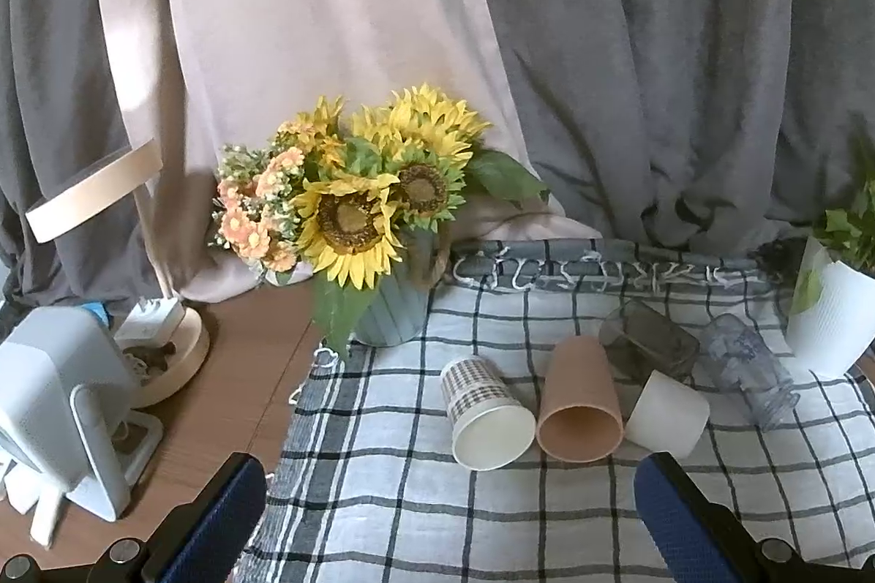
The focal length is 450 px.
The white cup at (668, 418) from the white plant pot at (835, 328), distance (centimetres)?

Just about 26.3 centimetres.

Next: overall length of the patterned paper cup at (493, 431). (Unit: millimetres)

Around 103 millimetres, longest side.

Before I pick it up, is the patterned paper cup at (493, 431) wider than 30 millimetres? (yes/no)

Yes

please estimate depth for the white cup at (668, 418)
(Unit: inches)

It's about 13.6 inches away.

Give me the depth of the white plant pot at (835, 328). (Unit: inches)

The depth is 14.6 inches.

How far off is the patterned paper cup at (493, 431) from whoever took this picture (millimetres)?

Maybe 369 millimetres.

